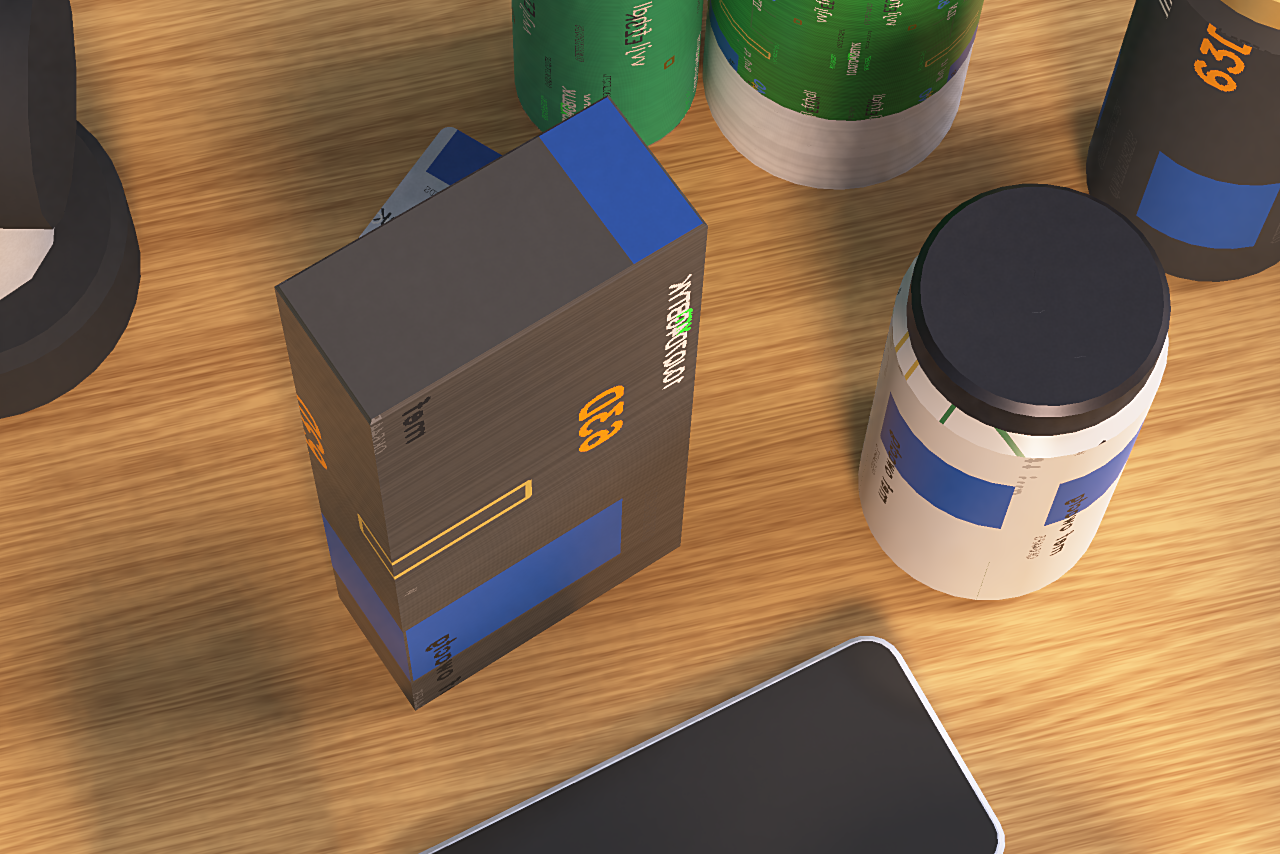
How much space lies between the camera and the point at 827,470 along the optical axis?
0.827m

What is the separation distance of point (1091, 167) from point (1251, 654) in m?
0.145

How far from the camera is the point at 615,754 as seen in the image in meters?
0.794

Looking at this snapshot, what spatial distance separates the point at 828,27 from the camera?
78.3cm

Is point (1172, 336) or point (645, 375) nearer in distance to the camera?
point (645, 375)

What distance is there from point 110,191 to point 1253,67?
306mm

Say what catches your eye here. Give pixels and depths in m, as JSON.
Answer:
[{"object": "box", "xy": [502, 396], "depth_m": 0.654}]

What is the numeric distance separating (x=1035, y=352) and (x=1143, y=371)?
0.026m

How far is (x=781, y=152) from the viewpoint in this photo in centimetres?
85.0

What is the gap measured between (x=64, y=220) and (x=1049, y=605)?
0.286 m

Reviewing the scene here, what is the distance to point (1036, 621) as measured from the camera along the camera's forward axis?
2.660 feet

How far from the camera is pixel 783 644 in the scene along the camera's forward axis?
2.647 feet

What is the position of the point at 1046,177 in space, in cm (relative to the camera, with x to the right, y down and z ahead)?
(11.7, -7.2, 86.5)

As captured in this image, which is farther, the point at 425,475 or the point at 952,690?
the point at 952,690

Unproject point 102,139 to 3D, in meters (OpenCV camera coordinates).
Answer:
(-0.154, -0.083, 0.864)

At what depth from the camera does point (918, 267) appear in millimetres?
716

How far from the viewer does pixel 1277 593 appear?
81.5cm

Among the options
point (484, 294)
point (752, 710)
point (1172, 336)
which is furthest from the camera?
point (1172, 336)
